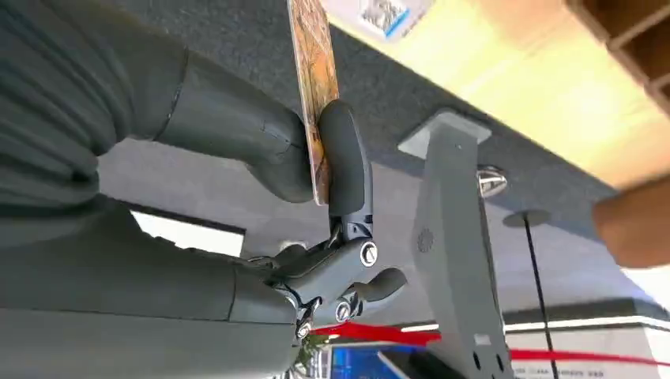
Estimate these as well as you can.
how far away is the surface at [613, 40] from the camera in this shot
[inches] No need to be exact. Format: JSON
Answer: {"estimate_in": 5}
